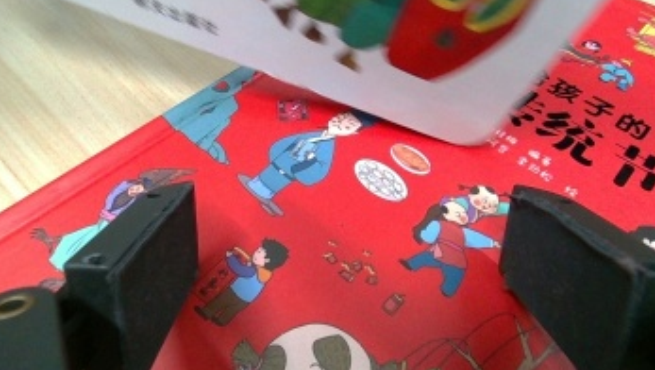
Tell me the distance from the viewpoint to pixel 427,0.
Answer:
Around 3.9in.
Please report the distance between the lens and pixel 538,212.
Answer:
I'd say 3.1in.
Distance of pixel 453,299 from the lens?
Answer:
About 3.9in from the camera.
